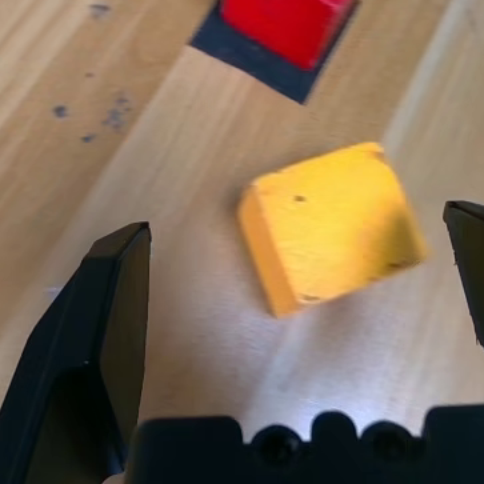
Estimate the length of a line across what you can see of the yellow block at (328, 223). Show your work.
Physical size ~ 3.8 cm
Endpoints: (305, 161), (353, 290)
Apparent size = sqrt((353 - 305)**2 + (290 - 161)**2) = 138 px
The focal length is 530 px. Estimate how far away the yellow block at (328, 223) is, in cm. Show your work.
Distance from the camera = focal length * physical size / apparent size = 530 * 3.8 / 138 = 14.6 cm
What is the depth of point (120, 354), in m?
0.089
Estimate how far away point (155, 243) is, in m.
0.176
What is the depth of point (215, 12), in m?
0.200
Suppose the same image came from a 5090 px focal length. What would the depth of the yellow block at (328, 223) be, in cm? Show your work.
Distance from the camera = focal length * physical size / apparent size = 5090 * 3.8 / 138 = 140.2 cm
